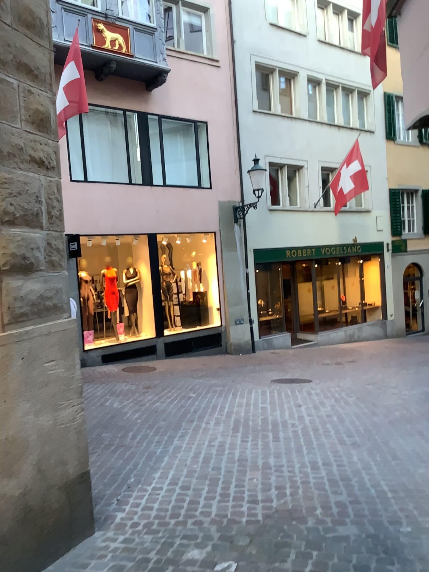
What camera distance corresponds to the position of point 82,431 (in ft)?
10.0

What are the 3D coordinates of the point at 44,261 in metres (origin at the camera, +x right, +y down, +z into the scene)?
(-0.98, -0.11, 2.76)

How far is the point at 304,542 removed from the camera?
9.18 ft

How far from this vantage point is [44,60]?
2850mm

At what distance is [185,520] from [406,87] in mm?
3461

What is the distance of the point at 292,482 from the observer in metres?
3.67

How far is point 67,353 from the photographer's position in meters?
2.89

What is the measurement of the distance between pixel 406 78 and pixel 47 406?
336cm

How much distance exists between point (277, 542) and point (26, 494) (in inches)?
57.1

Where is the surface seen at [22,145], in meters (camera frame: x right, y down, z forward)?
(-1.06, -0.74, 2.64)

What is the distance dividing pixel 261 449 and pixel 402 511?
147cm

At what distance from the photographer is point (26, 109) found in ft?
8.83

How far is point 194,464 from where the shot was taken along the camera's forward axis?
4.10 metres

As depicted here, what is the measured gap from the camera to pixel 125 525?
3.14 meters

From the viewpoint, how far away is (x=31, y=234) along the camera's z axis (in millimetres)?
2650

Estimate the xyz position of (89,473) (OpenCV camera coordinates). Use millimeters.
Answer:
(-1044, 1630, 4016)
